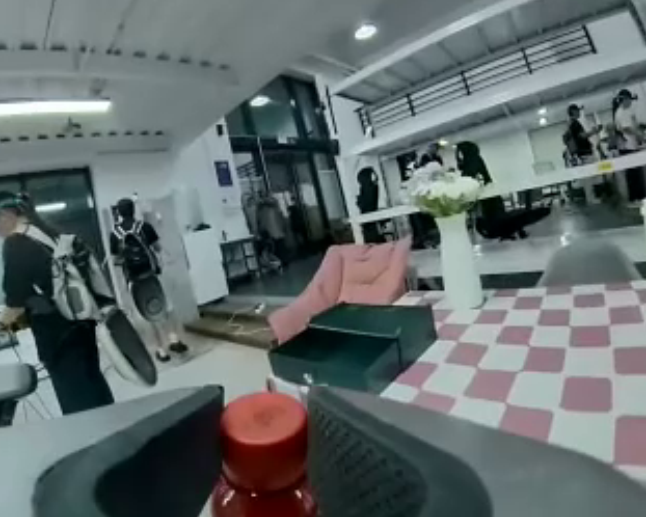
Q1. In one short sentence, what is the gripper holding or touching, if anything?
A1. The gripper appears to be holding a red bottle with a red cap between its fingers.

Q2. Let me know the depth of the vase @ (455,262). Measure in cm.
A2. Around 79 cm

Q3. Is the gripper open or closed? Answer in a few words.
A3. Partly open, around an object

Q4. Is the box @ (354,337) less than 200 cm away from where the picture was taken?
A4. Yes

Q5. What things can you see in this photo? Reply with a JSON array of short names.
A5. ["gripper fingers", "red-capped bottle", "checked tablecloth", "white vase", "white flowers", "dark green box", "pink chair", "people", "backpacks", "railing", "ceiling lights"]

